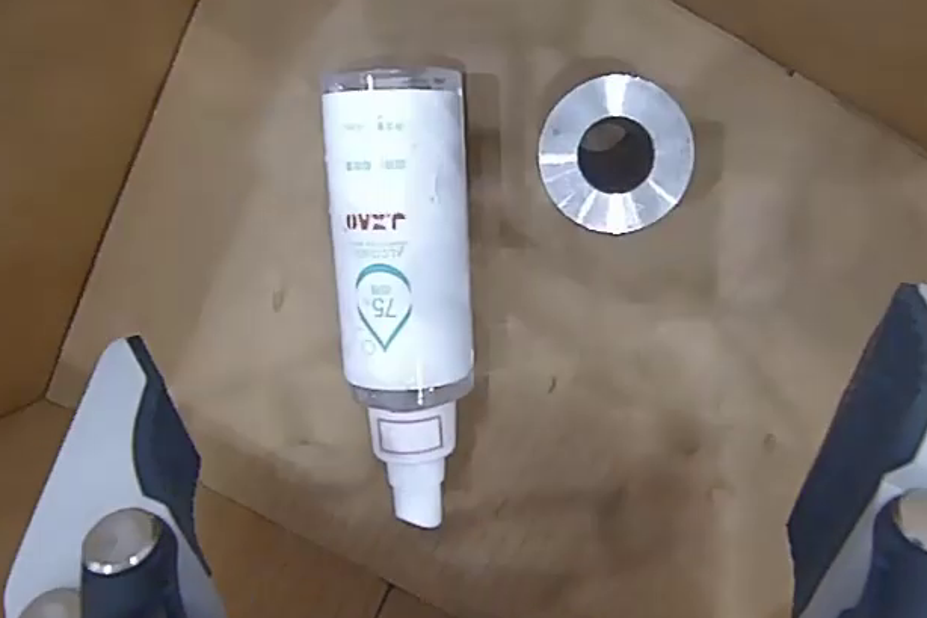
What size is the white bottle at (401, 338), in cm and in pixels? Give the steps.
Actual size: about 13.7 cm
Endpoints: (391, 68), (409, 525)
Apparent size = sqrt((409 - 391)^2 + (525 - 68)^2) = 457 px
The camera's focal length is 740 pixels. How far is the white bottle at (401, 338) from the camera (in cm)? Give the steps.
Distance = focal length * actual size / apparent size = 740 * 13.7 / 457 = 22.2 cm
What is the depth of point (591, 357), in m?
0.245
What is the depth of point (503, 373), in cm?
24.8
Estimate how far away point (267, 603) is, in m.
0.235
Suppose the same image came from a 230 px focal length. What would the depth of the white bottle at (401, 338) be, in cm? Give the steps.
Distance = focal length * actual size / apparent size = 230 * 13.7 / 457 = 6.9 cm
